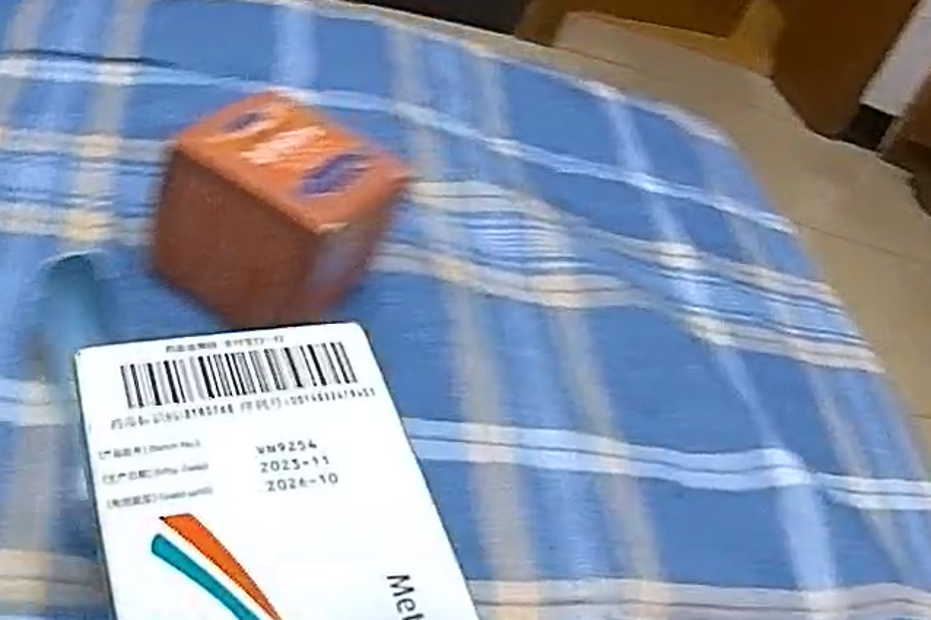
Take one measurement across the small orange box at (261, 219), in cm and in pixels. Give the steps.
Physical span ≈ 6.1 cm
Edges: (207, 310), (324, 113)
Span in the image = √((324 - 207)² + (310 - 113)²) = 229 px
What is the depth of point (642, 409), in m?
0.261
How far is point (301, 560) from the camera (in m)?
0.119
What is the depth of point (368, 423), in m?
0.135
